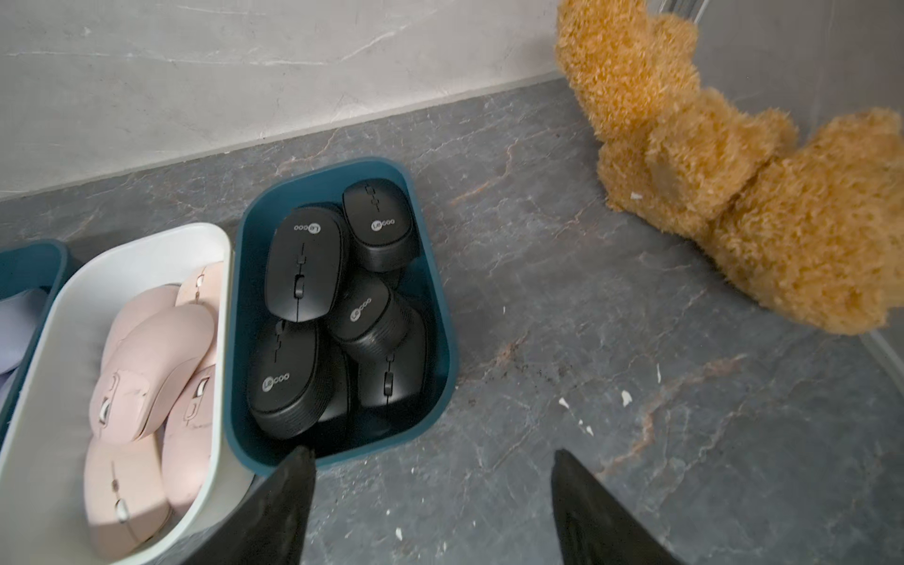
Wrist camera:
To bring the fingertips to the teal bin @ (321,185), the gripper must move 0.116 m to the left, 0.028 m up and 0.261 m forward.
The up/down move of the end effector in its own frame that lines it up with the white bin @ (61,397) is 0.107 m down.
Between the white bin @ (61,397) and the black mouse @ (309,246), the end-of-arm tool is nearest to the black mouse.
